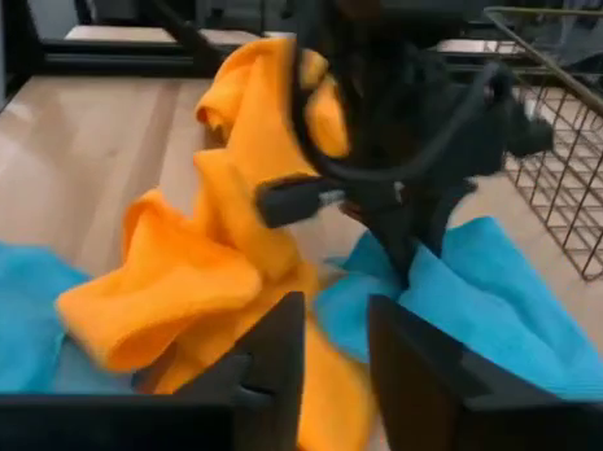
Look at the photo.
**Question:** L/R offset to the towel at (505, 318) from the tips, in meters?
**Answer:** It's 0.108 meters to the right.

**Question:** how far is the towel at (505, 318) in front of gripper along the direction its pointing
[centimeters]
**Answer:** About 11.7 centimeters.

